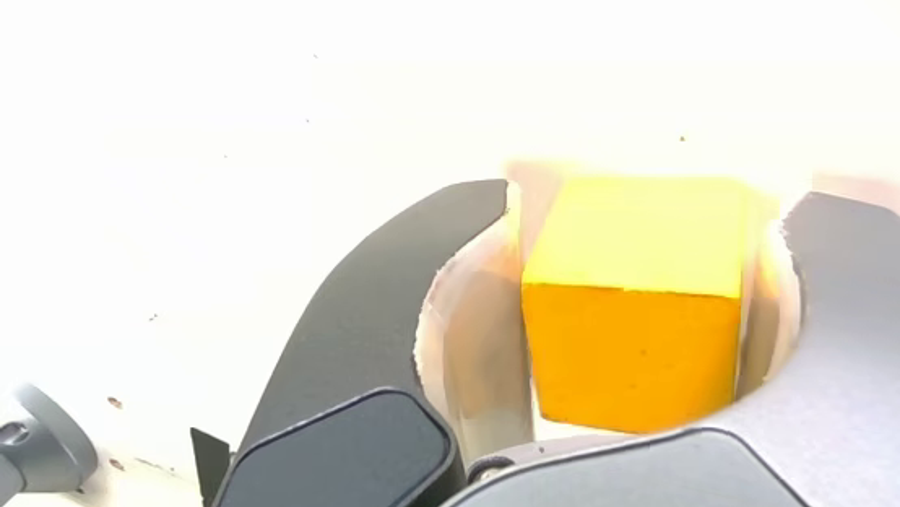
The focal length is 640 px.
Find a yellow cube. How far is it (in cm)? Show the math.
Pixel: (634, 273)
Edge pixels: (523, 304), (739, 304)
Apparent span = 739 - 523 = 216 px
Physical span ≈ 3.6 cm
Distance = focal length * physical span / apparent span = 640 * 3.6 / 216 = 10.7 cm
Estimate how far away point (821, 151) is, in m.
0.13
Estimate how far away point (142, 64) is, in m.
0.17
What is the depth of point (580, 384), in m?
0.12
